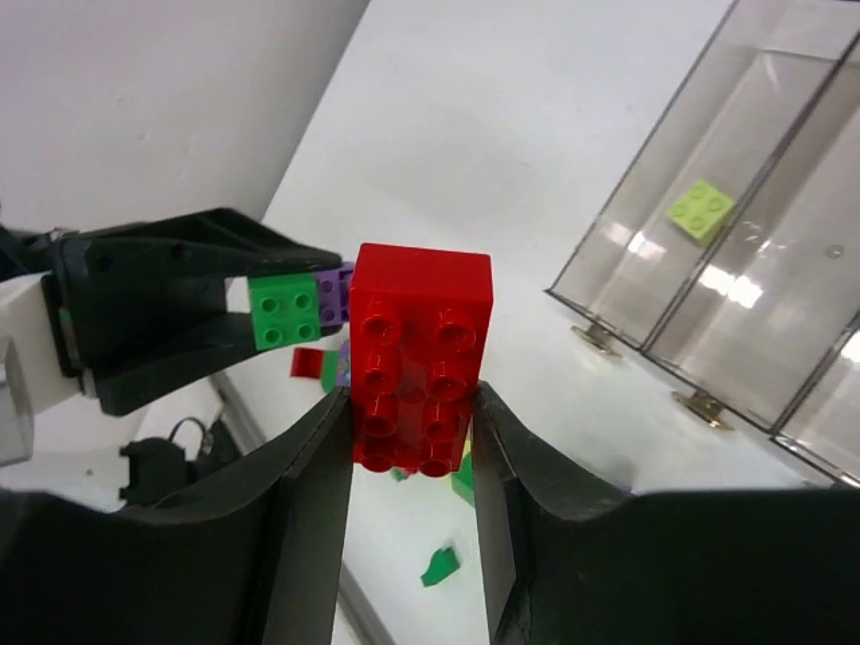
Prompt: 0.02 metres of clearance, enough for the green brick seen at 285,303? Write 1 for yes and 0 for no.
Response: 0

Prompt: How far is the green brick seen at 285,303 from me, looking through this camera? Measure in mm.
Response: 259 millimetres

